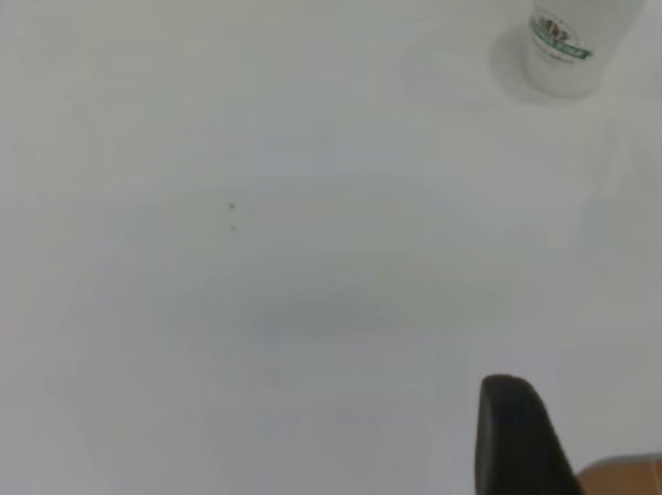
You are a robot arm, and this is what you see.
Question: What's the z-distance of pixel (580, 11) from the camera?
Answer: 0.503 m

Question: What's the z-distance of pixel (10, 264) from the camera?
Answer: 0.551 m

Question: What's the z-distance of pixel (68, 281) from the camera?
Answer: 0.543 m

